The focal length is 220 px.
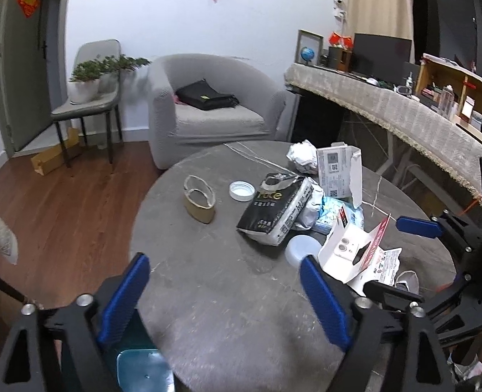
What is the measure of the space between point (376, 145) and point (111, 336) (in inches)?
65.72

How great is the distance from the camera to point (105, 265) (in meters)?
0.68

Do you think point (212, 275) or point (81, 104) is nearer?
point (212, 275)

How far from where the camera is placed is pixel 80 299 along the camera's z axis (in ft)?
0.20

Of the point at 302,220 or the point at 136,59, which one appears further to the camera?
the point at 136,59

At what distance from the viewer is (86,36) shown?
923 mm

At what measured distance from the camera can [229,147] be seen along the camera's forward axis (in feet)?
1.28

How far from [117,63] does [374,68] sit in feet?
5.68

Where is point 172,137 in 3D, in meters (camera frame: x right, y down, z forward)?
(-0.317, -0.273, 0.962)

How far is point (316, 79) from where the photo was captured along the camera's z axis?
1.25 metres

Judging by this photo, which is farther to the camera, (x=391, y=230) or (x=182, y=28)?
(x=182, y=28)

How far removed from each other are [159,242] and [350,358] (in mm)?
191

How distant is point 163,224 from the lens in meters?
0.22

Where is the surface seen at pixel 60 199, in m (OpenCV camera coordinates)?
(-0.989, 0.018, 0.900)

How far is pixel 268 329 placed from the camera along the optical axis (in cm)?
14.6

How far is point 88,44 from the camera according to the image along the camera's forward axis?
949 mm

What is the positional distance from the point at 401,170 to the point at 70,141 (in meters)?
2.21
